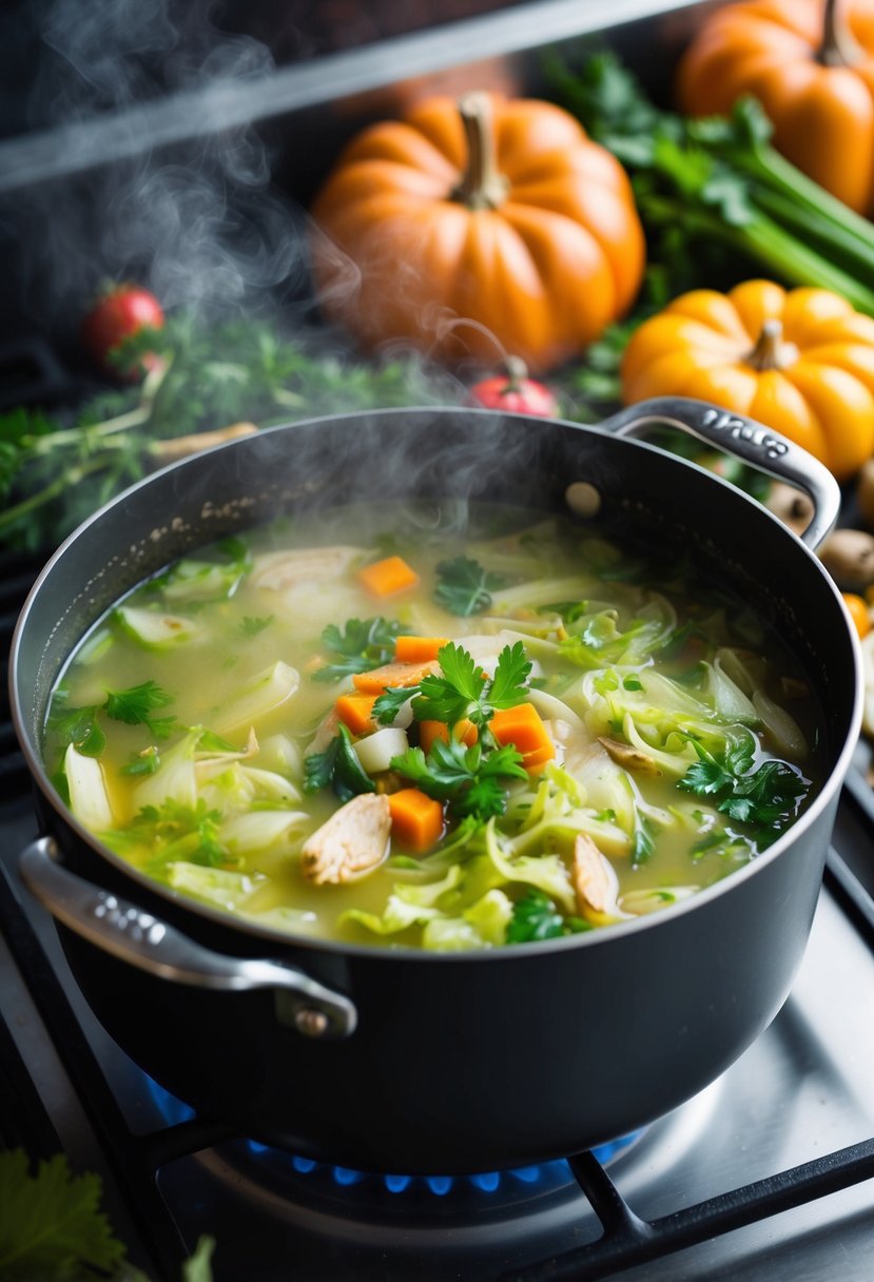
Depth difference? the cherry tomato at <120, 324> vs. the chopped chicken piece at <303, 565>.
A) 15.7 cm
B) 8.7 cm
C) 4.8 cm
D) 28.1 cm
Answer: A
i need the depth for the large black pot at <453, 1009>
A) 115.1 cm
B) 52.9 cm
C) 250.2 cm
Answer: B
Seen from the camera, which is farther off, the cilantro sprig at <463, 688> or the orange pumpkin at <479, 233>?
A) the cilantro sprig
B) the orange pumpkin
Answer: B
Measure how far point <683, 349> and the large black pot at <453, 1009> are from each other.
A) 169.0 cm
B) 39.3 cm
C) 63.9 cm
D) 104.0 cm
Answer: B
